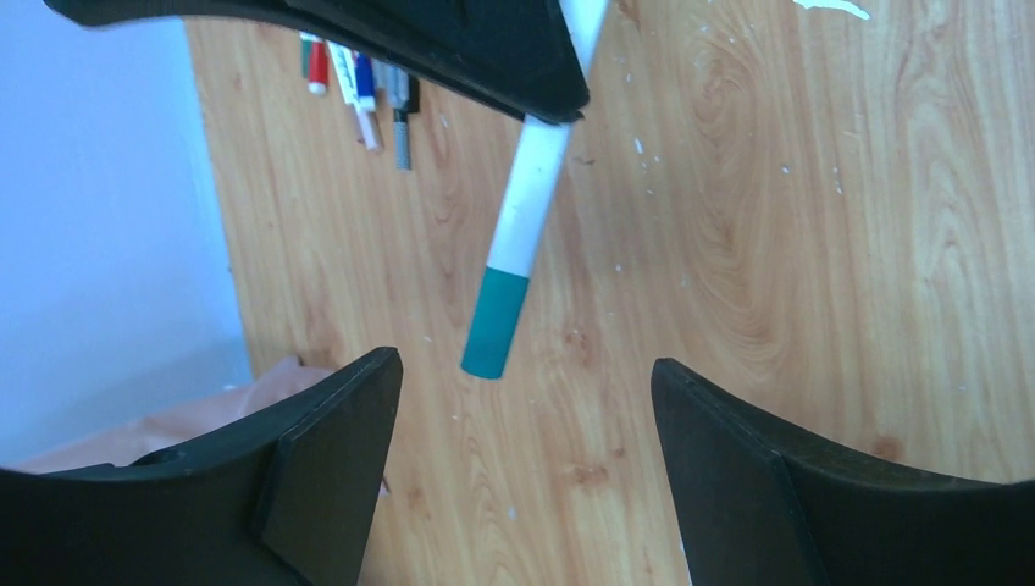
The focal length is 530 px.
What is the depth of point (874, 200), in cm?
23.6
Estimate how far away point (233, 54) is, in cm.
52.3
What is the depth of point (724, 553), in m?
0.09
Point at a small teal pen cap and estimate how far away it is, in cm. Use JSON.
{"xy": [504, 287], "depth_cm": 14.2}
